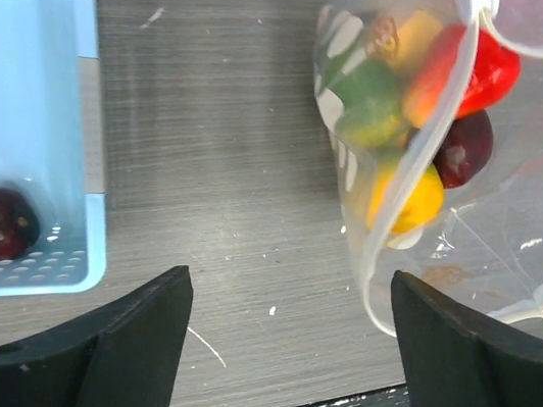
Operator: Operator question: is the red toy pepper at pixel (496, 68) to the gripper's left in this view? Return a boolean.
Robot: false
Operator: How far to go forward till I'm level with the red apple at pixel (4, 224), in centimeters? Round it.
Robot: 9 cm
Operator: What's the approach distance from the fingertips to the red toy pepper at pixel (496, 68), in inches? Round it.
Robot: 7 in
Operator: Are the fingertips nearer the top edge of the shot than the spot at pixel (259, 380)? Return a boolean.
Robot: true
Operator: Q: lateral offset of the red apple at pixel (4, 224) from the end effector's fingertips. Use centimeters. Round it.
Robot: 20 cm to the left
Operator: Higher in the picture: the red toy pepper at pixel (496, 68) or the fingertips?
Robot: the red toy pepper at pixel (496, 68)
